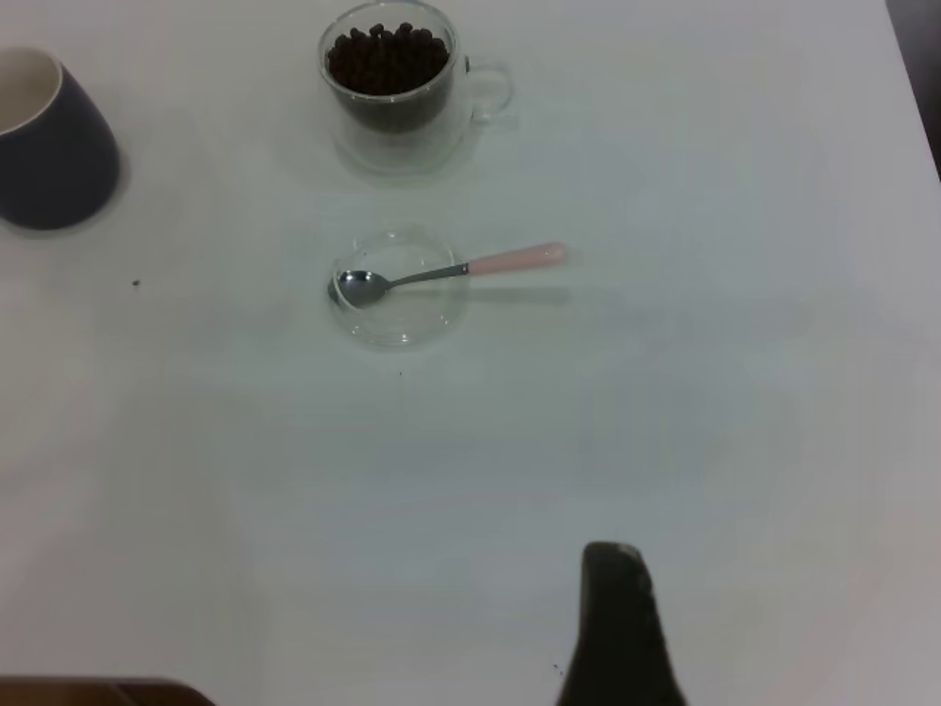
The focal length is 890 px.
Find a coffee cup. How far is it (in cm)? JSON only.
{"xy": [388, 81], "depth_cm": 55.6}
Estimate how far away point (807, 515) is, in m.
0.47
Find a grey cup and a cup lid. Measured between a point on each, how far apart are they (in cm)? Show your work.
Grey cup: at (53, 138), depth ~ 53.9 cm
Cup lid: at (396, 289), depth ~ 55.2 cm
Difference across the image ~ 22.1 cm
Depth difference = 55.2 - 53.9 = 1.3 cm
Total distance = sqrt(difference across the image**2 + depth difference**2) = sqrt(22.1**2 + 1.3**2) = 22.1 cm
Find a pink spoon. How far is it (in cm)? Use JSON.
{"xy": [450, 272], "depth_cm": 55.5}
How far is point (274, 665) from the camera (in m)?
0.45
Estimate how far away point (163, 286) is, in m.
0.56
